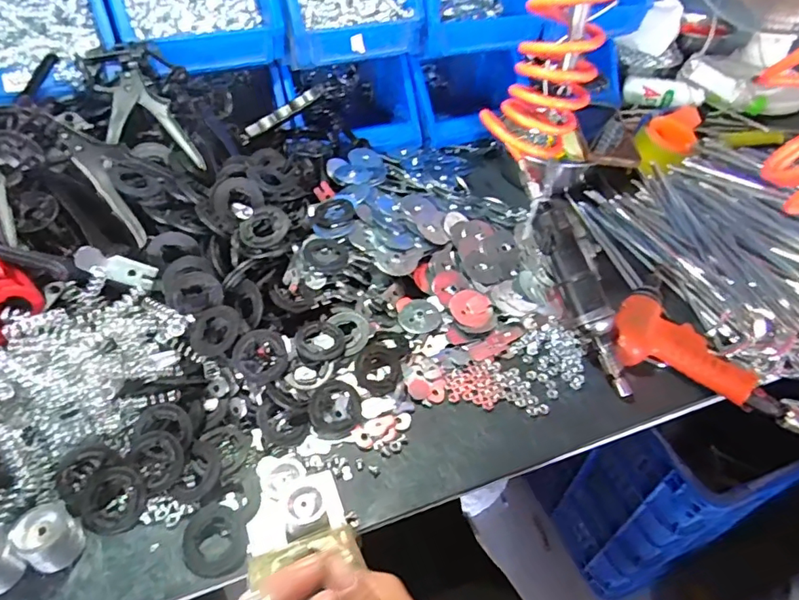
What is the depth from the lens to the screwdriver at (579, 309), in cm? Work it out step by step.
Edge pixels: (545, 200), (629, 398)
True size across the line of sight: about 21.8 cm
Size in pixels = sqrt((629 - 545)^2 + (398 - 200)^2) = 215 px
Focal length: about 510 px
Distance = focal length * true size / size in pixels = 510 * 21.8 / 215 = 51.7 cm
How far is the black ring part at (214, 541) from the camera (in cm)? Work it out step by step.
Edge pixels: (213, 503), (213, 578)
True size across the line of sight: about 5.8 cm
Size in pixels = 578 - 503 = 75 px
Distance = focal length * true size / size in pixels = 510 * 5.8 / 75 = 39.4 cm
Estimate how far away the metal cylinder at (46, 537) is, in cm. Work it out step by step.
Edge pixels: (26, 512), (70, 565)
True size across the line of sight: about 5.0 cm
Size in pixels = sqrt((70 - 26)^2 + (565 - 512)^2) = 69 px
Distance = focal length * true size / size in pixels = 510 * 5.0 / 69 = 37.0 cm
